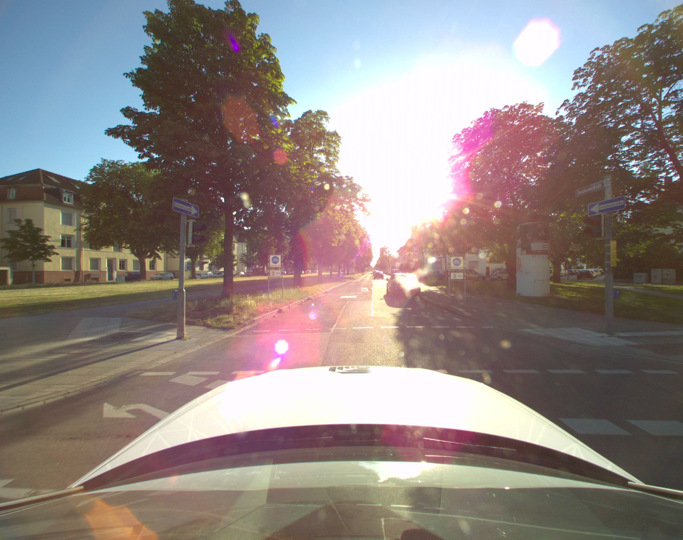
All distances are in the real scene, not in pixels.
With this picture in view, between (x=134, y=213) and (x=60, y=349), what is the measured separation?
114 feet

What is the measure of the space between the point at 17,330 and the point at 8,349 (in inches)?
99.0

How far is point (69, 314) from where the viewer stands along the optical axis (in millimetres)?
9400

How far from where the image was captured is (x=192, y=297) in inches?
610

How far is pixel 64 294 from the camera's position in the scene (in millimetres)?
18890

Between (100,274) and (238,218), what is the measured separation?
45.3m

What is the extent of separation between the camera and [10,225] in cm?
3588

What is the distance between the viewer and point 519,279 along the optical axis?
1283 centimetres

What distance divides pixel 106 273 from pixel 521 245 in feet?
190

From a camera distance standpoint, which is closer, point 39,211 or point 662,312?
point 662,312

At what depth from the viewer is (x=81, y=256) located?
39526mm

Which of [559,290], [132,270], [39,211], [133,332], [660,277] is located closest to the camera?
[133,332]

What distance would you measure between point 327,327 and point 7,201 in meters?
55.5

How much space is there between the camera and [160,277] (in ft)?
163

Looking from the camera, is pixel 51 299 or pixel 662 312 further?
pixel 51 299

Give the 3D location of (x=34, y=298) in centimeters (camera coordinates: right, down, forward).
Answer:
(-1965, 184, 1613)

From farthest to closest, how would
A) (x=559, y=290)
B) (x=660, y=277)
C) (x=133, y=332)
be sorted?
1. (x=660, y=277)
2. (x=559, y=290)
3. (x=133, y=332)

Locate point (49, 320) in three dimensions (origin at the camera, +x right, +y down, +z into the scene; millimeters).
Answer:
(-9545, 1652, 8217)

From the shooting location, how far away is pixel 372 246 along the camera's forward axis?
6811cm

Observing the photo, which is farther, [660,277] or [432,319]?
[660,277]

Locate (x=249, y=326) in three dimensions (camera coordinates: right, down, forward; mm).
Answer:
(-2954, 1754, 7797)

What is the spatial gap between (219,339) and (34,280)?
31522 millimetres

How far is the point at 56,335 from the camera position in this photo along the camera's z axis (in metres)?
6.52
